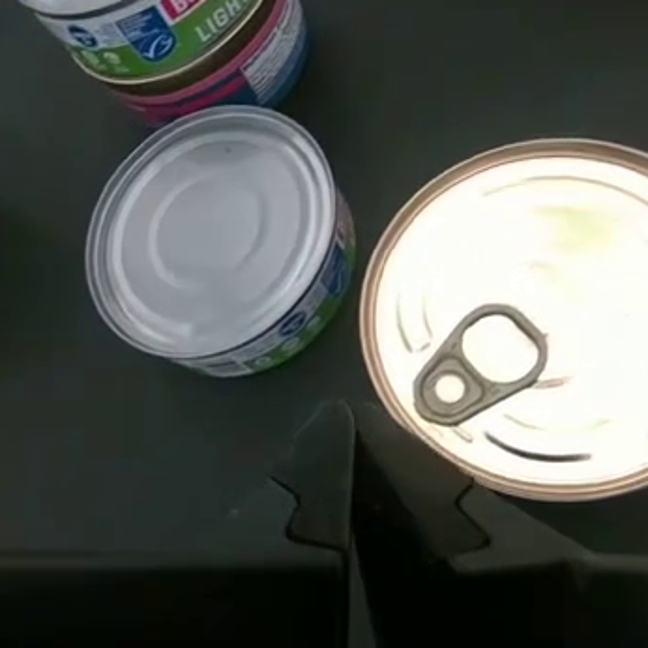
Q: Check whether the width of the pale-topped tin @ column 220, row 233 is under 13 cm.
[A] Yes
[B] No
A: [A]
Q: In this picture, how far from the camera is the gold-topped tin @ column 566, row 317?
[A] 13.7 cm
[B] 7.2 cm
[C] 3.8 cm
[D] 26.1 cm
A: [A]
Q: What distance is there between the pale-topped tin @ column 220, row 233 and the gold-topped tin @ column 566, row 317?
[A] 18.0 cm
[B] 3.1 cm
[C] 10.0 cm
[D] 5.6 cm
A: [C]
